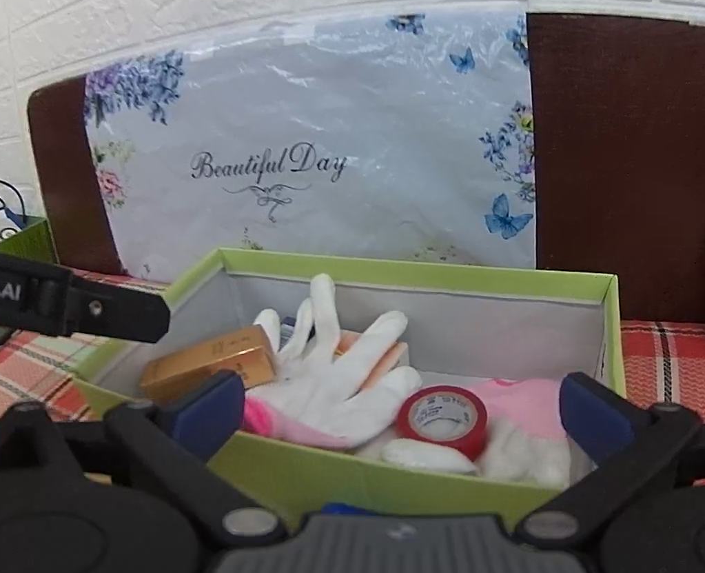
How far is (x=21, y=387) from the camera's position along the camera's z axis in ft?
1.309

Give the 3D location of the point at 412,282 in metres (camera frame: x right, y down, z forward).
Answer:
(0.038, -0.003, 0.325)

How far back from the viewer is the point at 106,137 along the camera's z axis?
52.1 centimetres

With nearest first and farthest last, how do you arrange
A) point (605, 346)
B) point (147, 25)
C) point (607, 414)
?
1. point (607, 414)
2. point (605, 346)
3. point (147, 25)

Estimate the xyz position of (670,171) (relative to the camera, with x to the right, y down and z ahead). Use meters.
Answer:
(0.237, -0.084, 0.324)

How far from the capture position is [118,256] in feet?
1.973

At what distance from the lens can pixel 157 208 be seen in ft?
1.760

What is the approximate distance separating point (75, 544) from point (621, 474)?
7.5cm

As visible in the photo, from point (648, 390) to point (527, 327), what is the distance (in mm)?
99

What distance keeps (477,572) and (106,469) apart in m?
0.068

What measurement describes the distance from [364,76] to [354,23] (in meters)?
0.046

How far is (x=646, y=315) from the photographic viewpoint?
381mm

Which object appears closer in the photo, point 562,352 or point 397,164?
point 562,352

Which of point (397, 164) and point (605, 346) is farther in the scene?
point (397, 164)

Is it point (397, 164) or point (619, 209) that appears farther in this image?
point (397, 164)

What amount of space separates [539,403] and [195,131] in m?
0.392

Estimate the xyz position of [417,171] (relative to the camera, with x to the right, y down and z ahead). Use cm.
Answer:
(5.2, -9.3, 40.4)

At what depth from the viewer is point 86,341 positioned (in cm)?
46.1

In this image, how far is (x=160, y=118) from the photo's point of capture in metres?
0.481

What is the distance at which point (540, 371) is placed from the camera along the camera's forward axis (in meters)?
0.320

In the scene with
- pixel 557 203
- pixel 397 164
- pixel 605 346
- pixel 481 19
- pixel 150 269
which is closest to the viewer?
pixel 605 346

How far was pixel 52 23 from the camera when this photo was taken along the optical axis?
52.0 cm

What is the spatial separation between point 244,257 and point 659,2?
14.56 inches
